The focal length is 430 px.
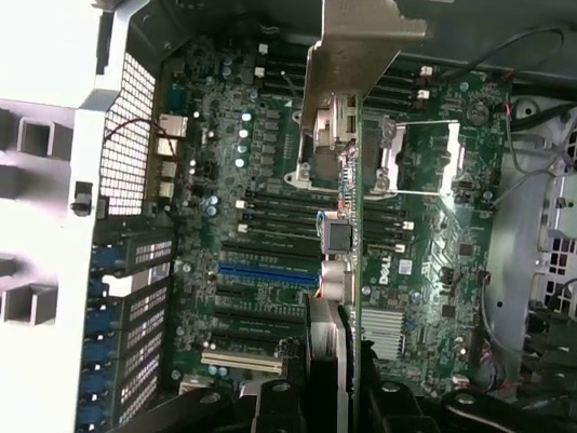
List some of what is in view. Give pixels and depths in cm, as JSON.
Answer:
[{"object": "case wall", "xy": [520, 13], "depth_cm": 28.4}, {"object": "green motherboard", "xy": [381, 275], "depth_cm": 38.5}]

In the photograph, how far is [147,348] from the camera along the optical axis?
13.51 inches

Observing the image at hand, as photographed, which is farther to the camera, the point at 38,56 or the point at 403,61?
the point at 38,56

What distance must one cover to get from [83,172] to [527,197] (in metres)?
0.372

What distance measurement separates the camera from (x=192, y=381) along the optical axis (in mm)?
372

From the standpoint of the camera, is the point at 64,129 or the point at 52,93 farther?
the point at 52,93

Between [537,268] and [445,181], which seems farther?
[537,268]

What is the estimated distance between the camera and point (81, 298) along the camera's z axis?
24.1cm

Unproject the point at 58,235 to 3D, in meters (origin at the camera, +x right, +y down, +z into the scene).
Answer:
(-0.219, 0.019, 0.409)

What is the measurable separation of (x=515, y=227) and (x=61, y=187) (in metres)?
0.432

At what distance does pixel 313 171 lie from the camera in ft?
1.260

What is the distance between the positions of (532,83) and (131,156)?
36.1 cm

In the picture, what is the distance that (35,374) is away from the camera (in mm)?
413

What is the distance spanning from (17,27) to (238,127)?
0.235 m

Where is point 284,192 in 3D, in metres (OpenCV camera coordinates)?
(-0.003, -0.021, 0.387)

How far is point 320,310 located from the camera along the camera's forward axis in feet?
0.462

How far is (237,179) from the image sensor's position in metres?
0.388

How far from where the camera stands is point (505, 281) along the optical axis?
1.295ft
